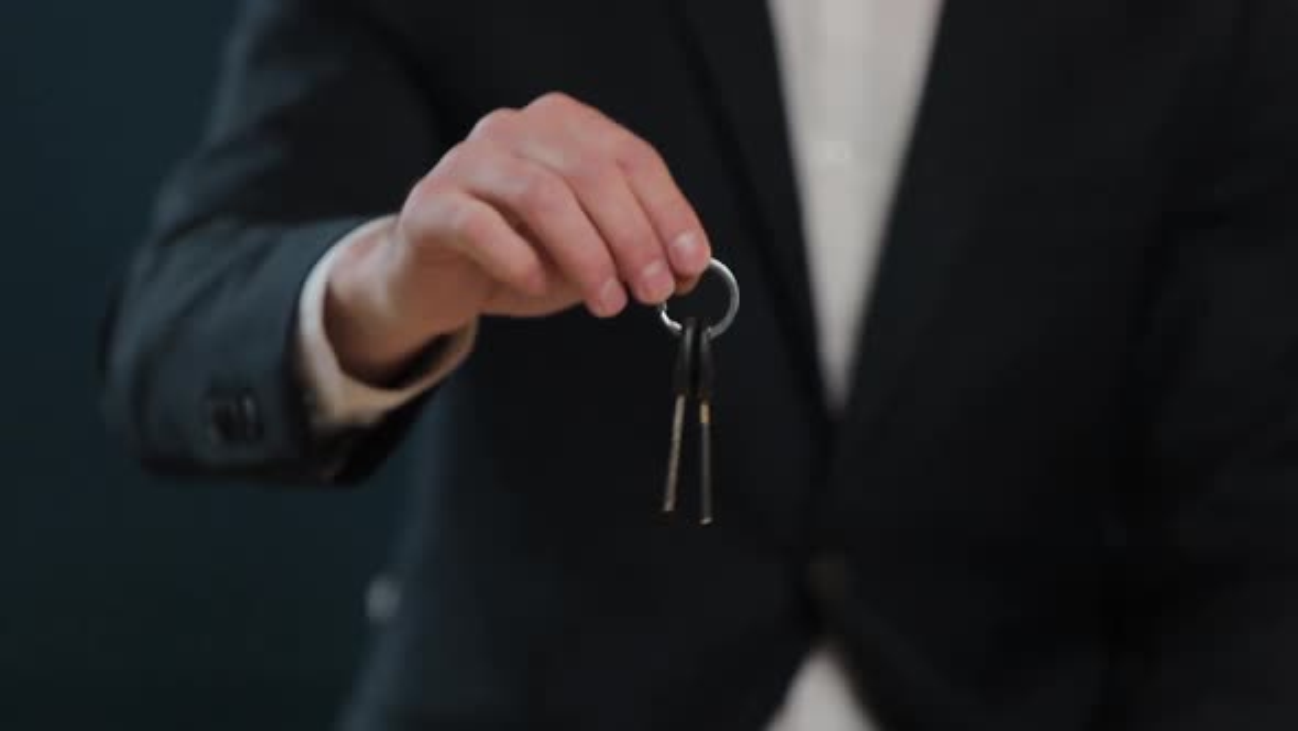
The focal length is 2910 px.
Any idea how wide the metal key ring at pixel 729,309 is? 2.8cm
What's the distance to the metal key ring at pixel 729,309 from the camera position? 104.9cm
